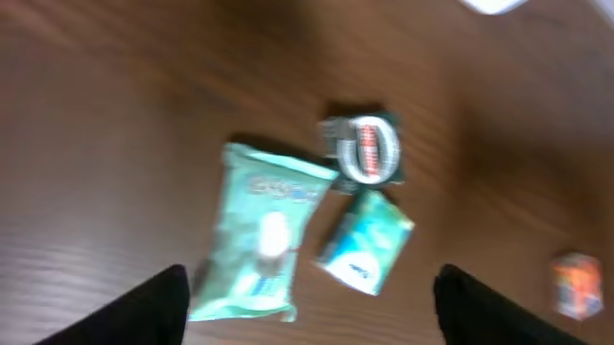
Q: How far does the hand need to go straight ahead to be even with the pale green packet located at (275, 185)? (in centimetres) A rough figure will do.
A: 12 cm or so.
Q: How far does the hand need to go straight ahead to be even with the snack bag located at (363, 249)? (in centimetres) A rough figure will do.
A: 13 cm or so.
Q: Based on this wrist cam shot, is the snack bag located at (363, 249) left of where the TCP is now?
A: no
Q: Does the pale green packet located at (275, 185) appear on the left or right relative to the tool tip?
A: Left!
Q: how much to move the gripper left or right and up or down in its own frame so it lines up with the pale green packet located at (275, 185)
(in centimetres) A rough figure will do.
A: Move 2 cm to the left and 3 cm down.
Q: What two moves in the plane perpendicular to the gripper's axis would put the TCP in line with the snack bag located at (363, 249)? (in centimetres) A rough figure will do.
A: To line the gripper up with the snack bag located at (363, 249) in its own frame, it should move 4 cm to the right and 9 cm down.
